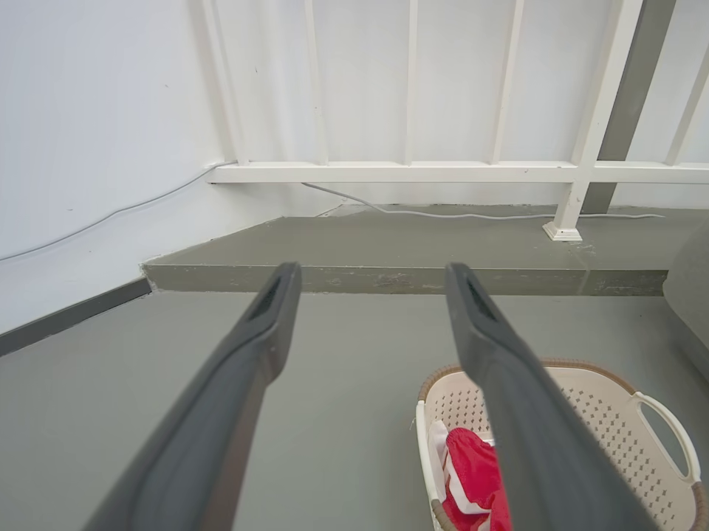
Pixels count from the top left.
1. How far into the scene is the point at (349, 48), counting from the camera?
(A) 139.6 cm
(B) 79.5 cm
B
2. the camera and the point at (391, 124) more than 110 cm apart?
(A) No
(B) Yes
A
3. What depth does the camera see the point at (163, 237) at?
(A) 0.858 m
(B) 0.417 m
A
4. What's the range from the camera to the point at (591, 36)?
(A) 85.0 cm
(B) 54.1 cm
A
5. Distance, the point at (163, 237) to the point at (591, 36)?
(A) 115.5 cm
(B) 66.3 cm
A
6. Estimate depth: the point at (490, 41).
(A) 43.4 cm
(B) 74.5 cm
B
